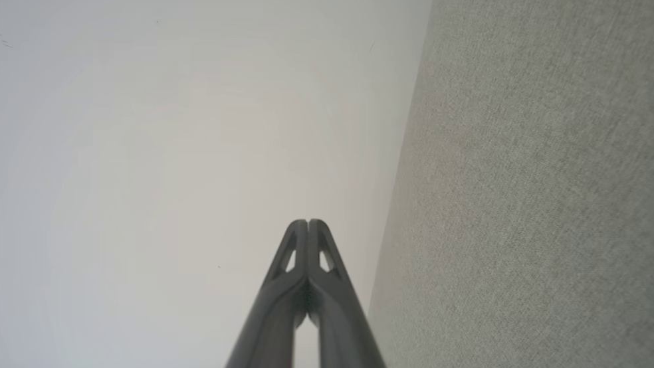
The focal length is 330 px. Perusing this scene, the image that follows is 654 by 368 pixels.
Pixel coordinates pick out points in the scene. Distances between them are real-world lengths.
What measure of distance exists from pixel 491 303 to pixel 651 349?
9.5 centimetres

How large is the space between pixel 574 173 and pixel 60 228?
80.2 centimetres

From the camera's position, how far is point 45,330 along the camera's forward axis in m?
0.74

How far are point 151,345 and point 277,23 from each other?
0.81m

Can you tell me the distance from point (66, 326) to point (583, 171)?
3.304 feet

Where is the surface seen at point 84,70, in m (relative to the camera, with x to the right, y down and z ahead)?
(-0.394, -0.184, 0.491)

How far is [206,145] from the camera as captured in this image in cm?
58.0

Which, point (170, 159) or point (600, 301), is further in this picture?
point (170, 159)

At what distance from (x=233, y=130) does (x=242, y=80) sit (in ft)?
0.30

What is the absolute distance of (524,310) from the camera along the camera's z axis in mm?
186

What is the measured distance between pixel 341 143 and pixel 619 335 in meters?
0.51

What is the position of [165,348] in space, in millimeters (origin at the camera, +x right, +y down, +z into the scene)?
(-411, 418, 813)

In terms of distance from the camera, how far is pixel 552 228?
166 millimetres

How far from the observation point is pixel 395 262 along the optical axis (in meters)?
0.41

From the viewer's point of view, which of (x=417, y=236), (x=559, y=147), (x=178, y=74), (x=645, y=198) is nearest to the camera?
(x=645, y=198)

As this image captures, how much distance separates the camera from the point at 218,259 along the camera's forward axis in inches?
27.64

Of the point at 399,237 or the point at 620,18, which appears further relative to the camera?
the point at 399,237

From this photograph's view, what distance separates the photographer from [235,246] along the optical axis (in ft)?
2.27

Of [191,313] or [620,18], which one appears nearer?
[620,18]

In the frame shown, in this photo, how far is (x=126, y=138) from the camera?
21.74 inches

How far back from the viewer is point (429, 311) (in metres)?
0.31

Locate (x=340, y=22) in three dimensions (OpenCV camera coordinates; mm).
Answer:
(21, -259, 515)

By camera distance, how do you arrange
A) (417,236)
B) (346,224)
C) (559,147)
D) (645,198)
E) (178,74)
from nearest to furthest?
1. (645,198)
2. (559,147)
3. (417,236)
4. (178,74)
5. (346,224)
